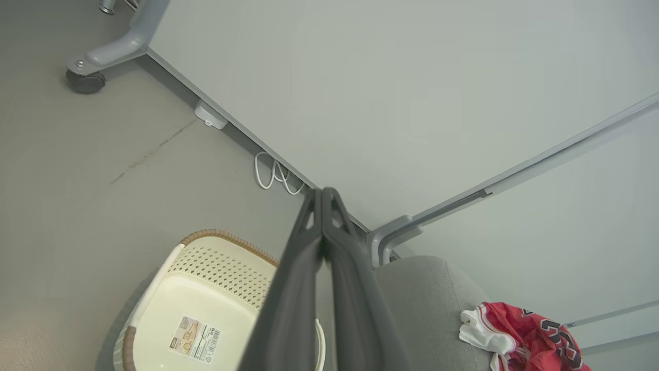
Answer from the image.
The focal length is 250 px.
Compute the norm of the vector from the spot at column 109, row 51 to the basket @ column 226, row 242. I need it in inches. 20.0 inches.
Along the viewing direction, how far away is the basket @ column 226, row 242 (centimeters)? 42.8 centimeters.
